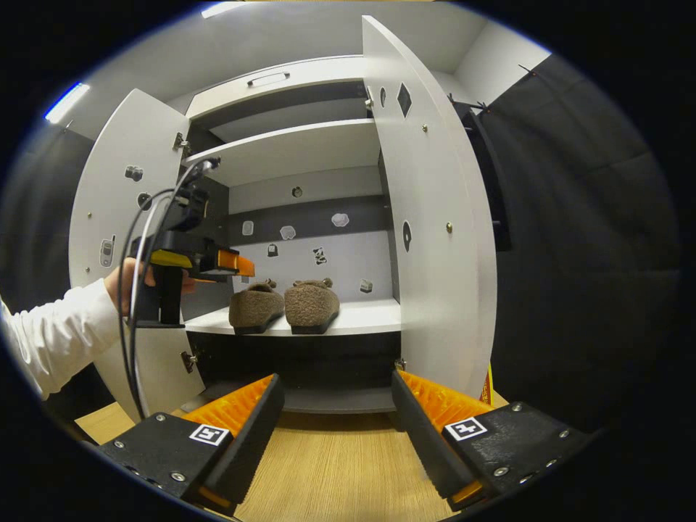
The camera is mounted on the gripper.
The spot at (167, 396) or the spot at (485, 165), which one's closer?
The spot at (167, 396).
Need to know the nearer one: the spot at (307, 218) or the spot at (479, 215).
The spot at (479, 215).
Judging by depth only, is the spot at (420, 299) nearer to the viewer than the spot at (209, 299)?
Yep.
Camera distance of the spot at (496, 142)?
74.9 cm.
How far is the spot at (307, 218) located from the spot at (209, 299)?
39.3 cm.
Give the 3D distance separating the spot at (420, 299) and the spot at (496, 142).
101.6 cm.
